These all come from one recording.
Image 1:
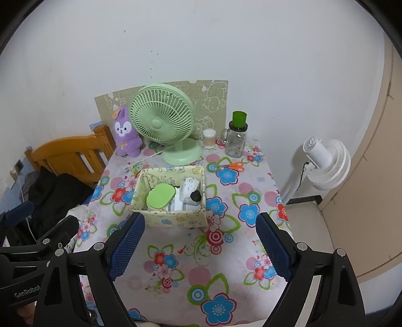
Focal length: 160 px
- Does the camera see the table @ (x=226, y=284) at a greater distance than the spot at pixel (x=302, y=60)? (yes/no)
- No.
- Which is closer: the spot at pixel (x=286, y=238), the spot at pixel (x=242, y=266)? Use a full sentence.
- In this photo, of the spot at pixel (x=286, y=238) and the spot at pixel (x=242, y=266), the one closer to the camera is the spot at pixel (x=286, y=238).
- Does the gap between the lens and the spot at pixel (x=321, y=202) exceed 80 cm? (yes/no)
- Yes.
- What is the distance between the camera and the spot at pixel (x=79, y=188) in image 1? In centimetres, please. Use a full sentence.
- The distance from the camera to the spot at pixel (x=79, y=188) in image 1 is 81.2 cm.
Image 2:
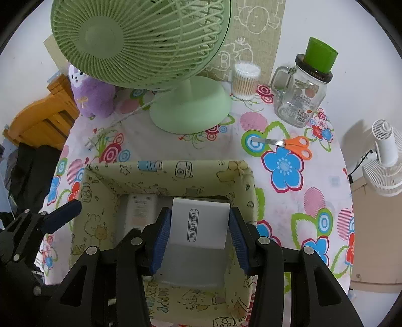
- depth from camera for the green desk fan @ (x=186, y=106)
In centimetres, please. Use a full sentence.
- Measured from the camera, the green desk fan @ (x=186, y=106) is 27.6 cm away.
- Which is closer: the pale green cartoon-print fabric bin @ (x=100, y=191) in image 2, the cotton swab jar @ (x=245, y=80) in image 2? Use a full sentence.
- Depth-wise, of the pale green cartoon-print fabric bin @ (x=100, y=191) in image 2 and the cotton swab jar @ (x=245, y=80) in image 2, the nearer is the pale green cartoon-print fabric bin.
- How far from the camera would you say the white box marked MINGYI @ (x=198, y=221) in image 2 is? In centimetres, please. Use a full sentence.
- The distance between the lens and the white box marked MINGYI @ (x=198, y=221) in image 2 is 11.4 cm.
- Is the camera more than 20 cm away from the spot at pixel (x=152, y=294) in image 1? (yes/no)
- Yes.
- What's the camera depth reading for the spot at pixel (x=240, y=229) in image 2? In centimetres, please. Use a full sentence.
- The spot at pixel (x=240, y=229) in image 2 sits 8.7 cm from the camera.
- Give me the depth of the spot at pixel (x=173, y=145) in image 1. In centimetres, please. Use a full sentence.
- The distance between the lens and the spot at pixel (x=173, y=145) in image 1 is 61.7 cm.
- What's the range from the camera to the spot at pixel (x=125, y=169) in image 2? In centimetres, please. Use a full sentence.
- The distance from the camera to the spot at pixel (x=125, y=169) in image 2 is 15.1 cm.
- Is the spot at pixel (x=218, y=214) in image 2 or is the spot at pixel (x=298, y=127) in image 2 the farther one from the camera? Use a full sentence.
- Between the spot at pixel (x=218, y=214) in image 2 and the spot at pixel (x=298, y=127) in image 2, the object deeper in the scene is the spot at pixel (x=298, y=127) in image 2.
